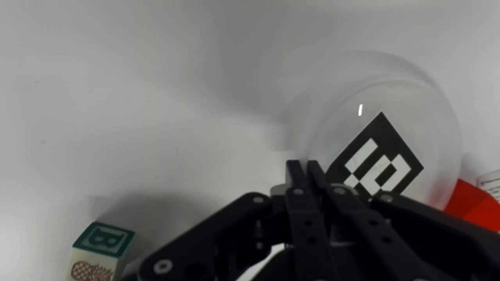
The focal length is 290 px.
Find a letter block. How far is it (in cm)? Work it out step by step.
Pixel: (97, 250)
Edge pixels: (72, 248), (118, 261)
Size in the image = √((118 - 72)² + (261 - 248)²) = 48 px
True size ≈ 2.9 cm
Distance = focal length × true size / size in the image = 290 × 2.9 / 48 = 17.5 cm
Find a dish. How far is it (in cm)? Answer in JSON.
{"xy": [434, 105], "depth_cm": 18.9}
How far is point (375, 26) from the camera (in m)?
0.174
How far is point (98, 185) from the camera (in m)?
0.198
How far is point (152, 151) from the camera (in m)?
0.192
